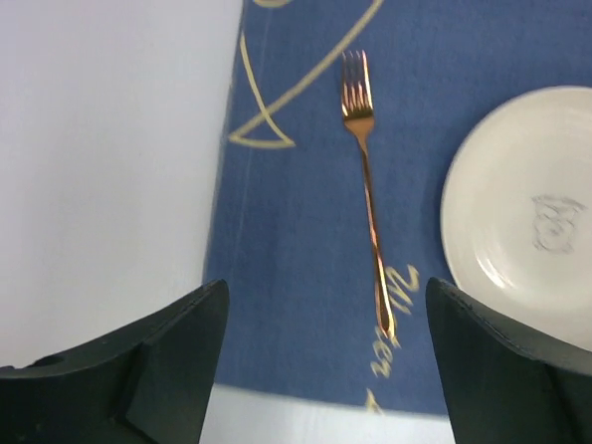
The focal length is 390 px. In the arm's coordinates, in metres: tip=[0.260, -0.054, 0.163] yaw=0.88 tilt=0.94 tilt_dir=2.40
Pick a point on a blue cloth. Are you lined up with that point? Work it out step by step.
Blue cloth: at (291, 248)
Going straight down, the gripper lands at: (317, 277)
Error right in the image ≈ -0.019 m
Error up in the image ≈ 0.022 m
Image right, in the arm's axes = (cos(yaw), sin(yaw)) = (cos(0.88), sin(0.88)) = (0.637, 0.771)
Image up, in the arm's axes = (-sin(yaw), cos(yaw)) = (-0.771, 0.637)
Move = error right × image right + error up × image up = -0.019 × (0.637, 0.771) + 0.022 × (-0.771, 0.637) = (-0.029, -0.001) m
New position = tip + move = (0.260, -0.054) + (-0.029, -0.001) = (0.231, -0.055) m
Distance to move = √((-0.029)² + (-0.001)²) = 0.029 m
Lined up (within 0.02 m)? 0.029 ≥ 0.02, so no
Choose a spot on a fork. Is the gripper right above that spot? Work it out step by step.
Fork: at (356, 105)
Going straight down, the gripper lands at: (317, 277)
Error right in the image ≈ 0.031 m
Error up in the image ≈ 0.132 m
Image right, in the arm's axes = (cos(yaw), sin(yaw)) = (cos(0.88), sin(0.88)) = (0.637, 0.771)
Image up, in the arm's axes = (-sin(yaw), cos(yaw)) = (-0.771, 0.637)
Move = error right × image right + error up × image up = 0.031 × (0.637, 0.771) + 0.132 × (-0.771, 0.637) = (-0.082, 0.108) m
New position = tip + move = (0.260, -0.054) + (-0.082, 0.108) = (0.178, 0.054) m
Distance to move = √((-0.082)² + 0.108²) = 0.136 m
Lined up (within 0.02 m)? 0.136 ≥ 0.02, so no
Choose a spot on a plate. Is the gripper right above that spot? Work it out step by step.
Plate: at (538, 216)
Going straight down, the gripper lands at: (317, 277)
Error right in the image ≈ 0.173 m
Error up in the image ≈ 0.045 m
Image right, in the arm's axes = (cos(yaw), sin(yaw)) = (cos(0.88), sin(0.88)) = (0.637, 0.771)
Image up, in the arm's axes = (-sin(yaw), cos(yaw)) = (-0.771, 0.637)
Move = error right × image right + error up × image up = 0.173 × (0.637, 0.771) + 0.045 × (-0.771, 0.637) = (0.076, 0.162) m
New position = tip + move = (0.260, -0.054) + (0.076, 0.162) = (0.336, 0.108) m
Distance to move = √(0.076² + 0.162²) = 0.179 m
Lined up (within 0.02 m)? 0.179 ≥ 0.02, so no
